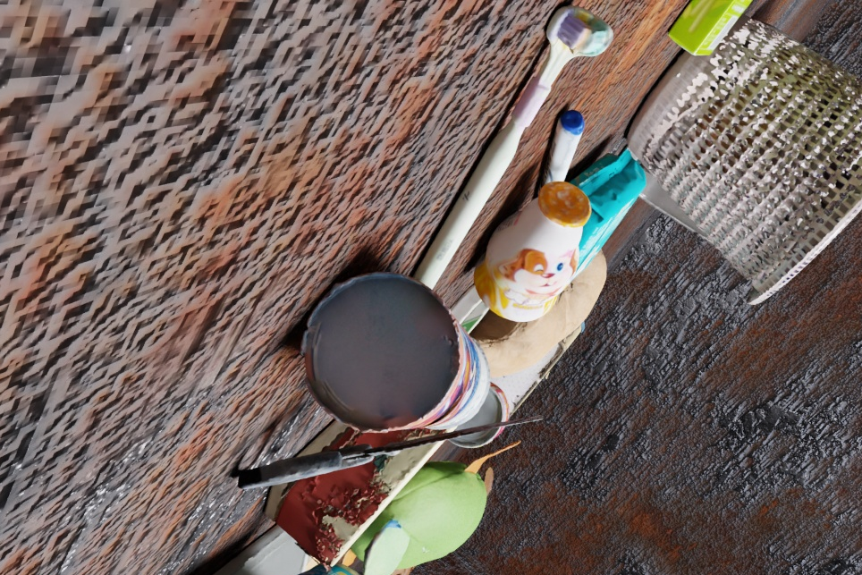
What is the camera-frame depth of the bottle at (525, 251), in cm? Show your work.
Opposite edges: (582, 191), (490, 312)
Real size parallel to the image plane ≈ 10.2 cm
Apparent size = √((582 − 490)² + (312 − 191)²) = 152 px
Focal length ≈ 820 px
Depth = focal length × real size / apparent size = 820 × 10.2 / 152 = 55.0 cm
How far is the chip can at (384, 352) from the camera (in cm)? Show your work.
Opposite edges: (302, 353), (483, 353)
Real size parallel to the image plane ≈ 9.9 cm
Apparent size = 483 − 302 = 181 px
Depth = focal length × real size / apparent size = 820 × 9.9 / 181 = 44.9 cm
